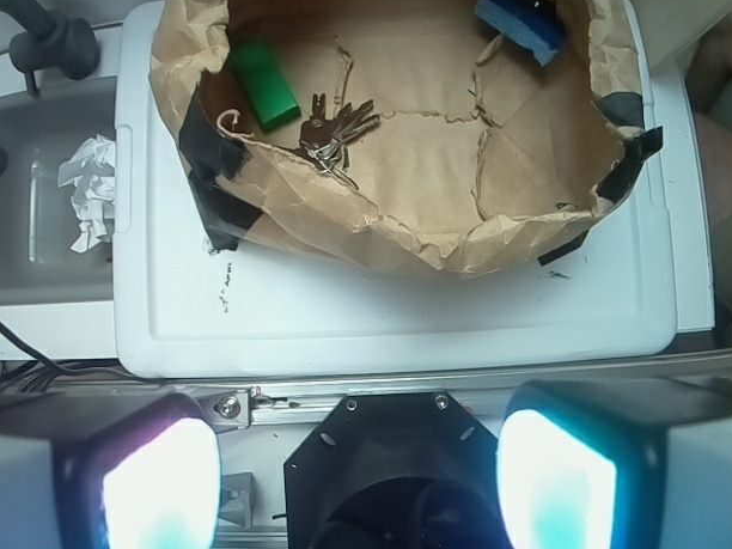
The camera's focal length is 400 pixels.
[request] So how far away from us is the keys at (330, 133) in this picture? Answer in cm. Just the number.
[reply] 28.4
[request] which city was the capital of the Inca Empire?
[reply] Cusco
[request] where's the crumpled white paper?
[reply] in the grey basin on the left
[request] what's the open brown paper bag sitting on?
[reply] It's sitting on a white plastic surface that looks like a bin lid or tray.
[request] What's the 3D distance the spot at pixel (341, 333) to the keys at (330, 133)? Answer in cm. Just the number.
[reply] 14.4
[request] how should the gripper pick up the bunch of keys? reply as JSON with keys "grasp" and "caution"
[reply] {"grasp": "close the fingers around the middle of the bunch from above", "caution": "don't pinch or tear the brown paper next to it"}
